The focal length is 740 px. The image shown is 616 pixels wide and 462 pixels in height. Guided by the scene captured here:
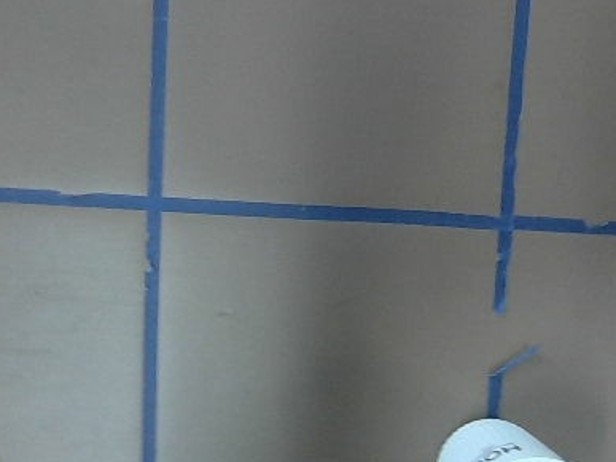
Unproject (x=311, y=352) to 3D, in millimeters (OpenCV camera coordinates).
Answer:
(2, 84, 506)

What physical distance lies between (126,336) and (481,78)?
0.298 m

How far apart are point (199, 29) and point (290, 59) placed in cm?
6.3

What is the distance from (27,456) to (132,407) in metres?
0.081

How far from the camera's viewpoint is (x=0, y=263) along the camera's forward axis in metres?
0.497

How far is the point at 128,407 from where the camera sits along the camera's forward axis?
50.2 cm

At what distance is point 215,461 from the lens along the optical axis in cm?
50.5

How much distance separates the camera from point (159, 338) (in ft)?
1.646

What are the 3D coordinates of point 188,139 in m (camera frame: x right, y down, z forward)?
(-0.080, -0.061, 0.500)

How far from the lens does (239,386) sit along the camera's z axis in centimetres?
50.5

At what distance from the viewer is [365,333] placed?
50.8 centimetres

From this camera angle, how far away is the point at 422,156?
1.663ft

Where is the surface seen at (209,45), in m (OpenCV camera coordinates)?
(-0.066, -0.123, 0.499)

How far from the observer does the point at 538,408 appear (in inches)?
20.23

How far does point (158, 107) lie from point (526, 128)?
0.248 metres

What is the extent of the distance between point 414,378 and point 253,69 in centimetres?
23.8

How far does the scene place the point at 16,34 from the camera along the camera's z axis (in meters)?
0.494

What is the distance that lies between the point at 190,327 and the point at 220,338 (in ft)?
0.072
